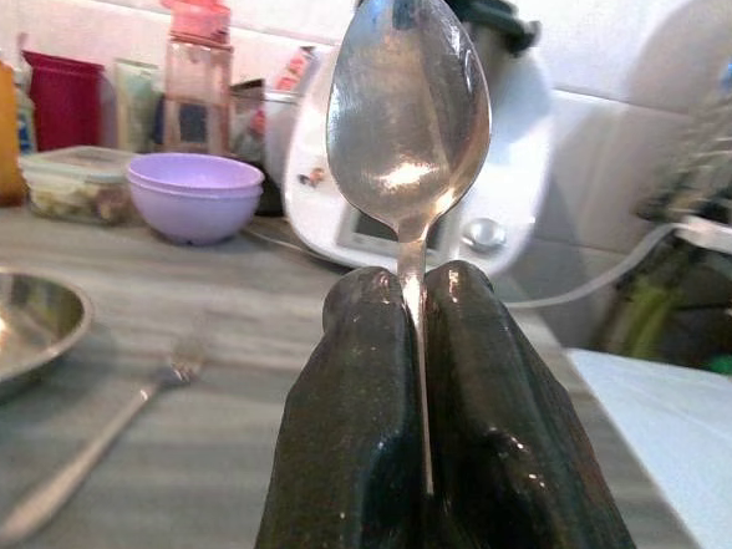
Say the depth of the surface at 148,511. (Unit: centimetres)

approximately 21 cm

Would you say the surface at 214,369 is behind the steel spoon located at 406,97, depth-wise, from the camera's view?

yes

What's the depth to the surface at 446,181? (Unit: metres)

approximately 0.12 m

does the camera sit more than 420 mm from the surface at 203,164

yes

